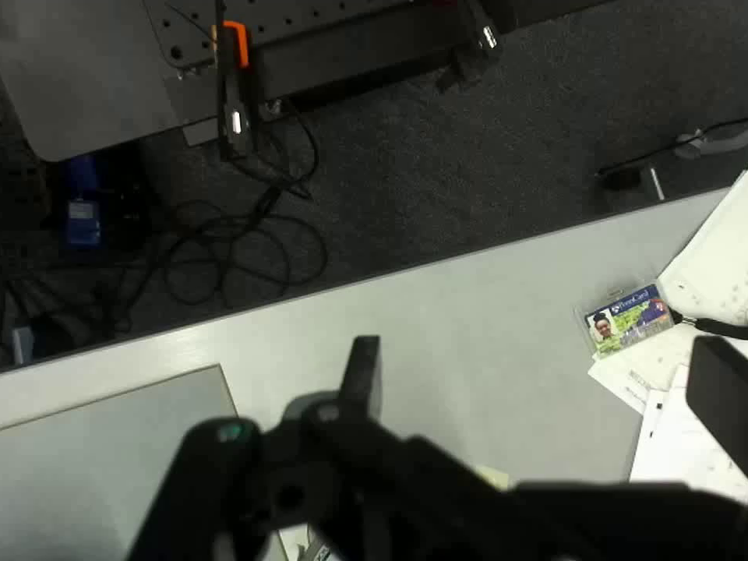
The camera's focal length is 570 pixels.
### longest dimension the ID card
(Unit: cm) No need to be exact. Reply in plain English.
The span of the ID card along its longest direction is 9 centimeters.

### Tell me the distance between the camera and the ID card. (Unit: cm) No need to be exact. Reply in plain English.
The camera depth at the ID card is 63 centimeters.

